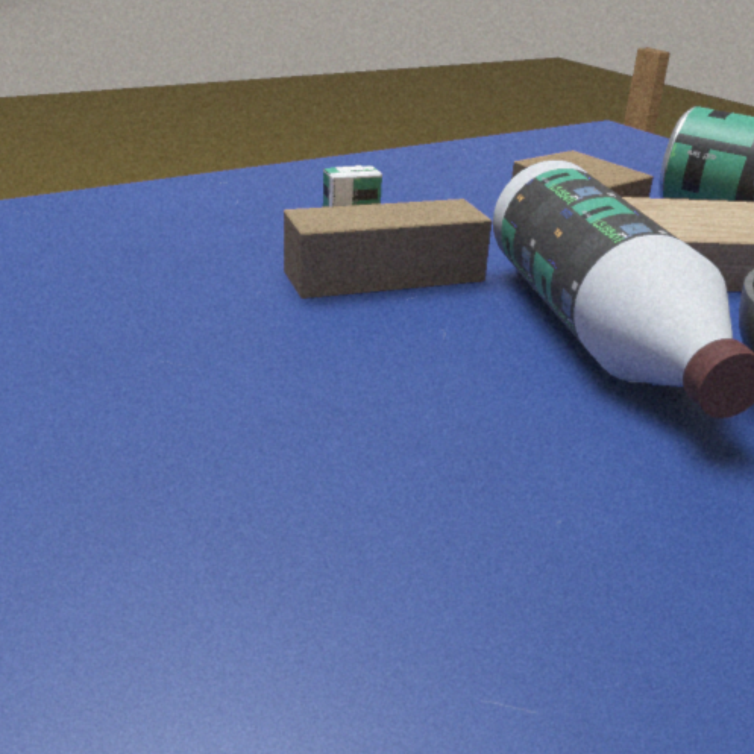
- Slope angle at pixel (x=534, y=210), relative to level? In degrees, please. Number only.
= 54
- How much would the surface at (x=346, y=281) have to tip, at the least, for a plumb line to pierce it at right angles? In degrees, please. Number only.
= 90
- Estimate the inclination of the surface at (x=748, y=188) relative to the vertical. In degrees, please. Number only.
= 2
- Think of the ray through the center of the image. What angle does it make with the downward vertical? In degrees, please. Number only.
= 61
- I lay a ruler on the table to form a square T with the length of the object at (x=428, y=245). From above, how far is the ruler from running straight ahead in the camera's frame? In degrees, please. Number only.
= 19
